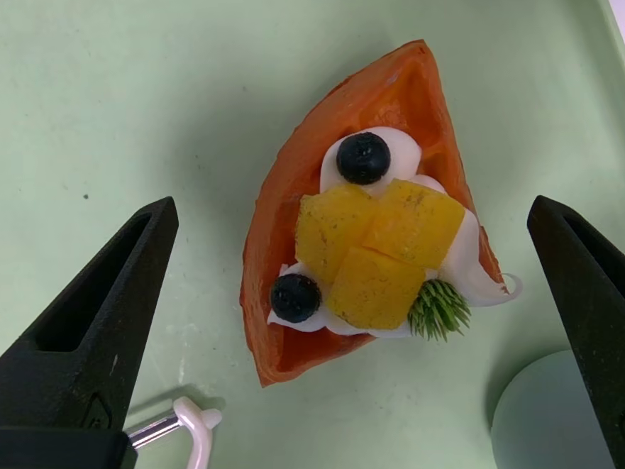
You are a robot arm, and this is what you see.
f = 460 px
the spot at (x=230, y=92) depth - 6.0 in
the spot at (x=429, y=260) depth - 4.3 in
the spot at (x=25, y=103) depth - 5.8 in
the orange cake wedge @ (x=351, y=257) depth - 4.3 in
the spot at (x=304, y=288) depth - 4.6 in
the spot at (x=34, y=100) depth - 5.8 in
